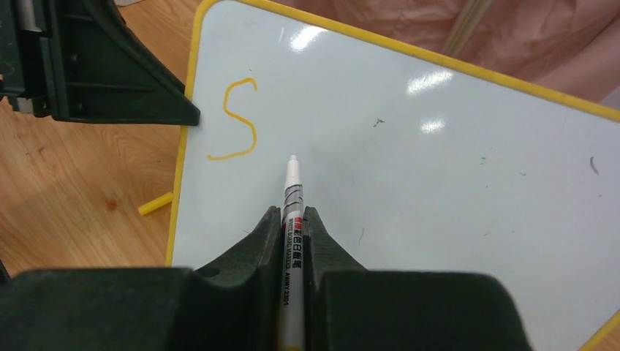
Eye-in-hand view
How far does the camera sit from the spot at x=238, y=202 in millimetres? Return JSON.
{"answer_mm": 253}
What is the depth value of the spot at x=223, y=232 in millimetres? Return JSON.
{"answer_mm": 267}
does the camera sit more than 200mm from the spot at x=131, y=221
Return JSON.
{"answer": true}
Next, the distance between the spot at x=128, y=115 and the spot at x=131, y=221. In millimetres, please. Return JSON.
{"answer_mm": 201}
